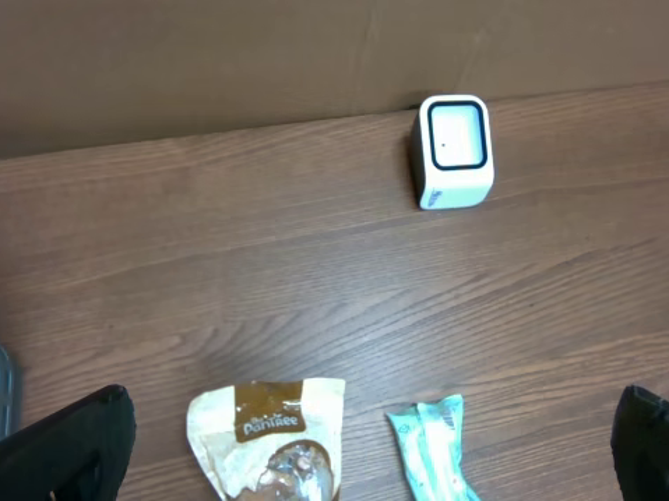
Q1. How much further from the lens than the spot at [37, 267] is the spot at [595, 200]?
A. 9.3 centimeters
B. 16.6 centimeters
A1. A

Q2. How far away does the spot at [138, 392] sit from the point where this was shot?
A. 104.8 centimeters
B. 49.0 centimeters
C. 22.9 centimeters
D. 224.1 centimeters
A2. B

Q3. The spot at [571, 169] is how far from the camera?
A. 95.4 centimeters
B. 63.6 centimeters
A3. B

Q4. What's the range from the camera to the spot at [300, 469]?
A. 44.9 centimeters
B. 12.0 centimeters
C. 23.2 centimeters
A4. A

Q5. Distance of the spot at [303, 257] from the lens?
A. 118.1 centimeters
B. 531.6 centimeters
C. 250.5 centimeters
D. 55.6 centimeters
A5. D

Q6. Is the spot at [347, 296] less than 20 centimeters from the camera?
A. No
B. Yes
A6. A

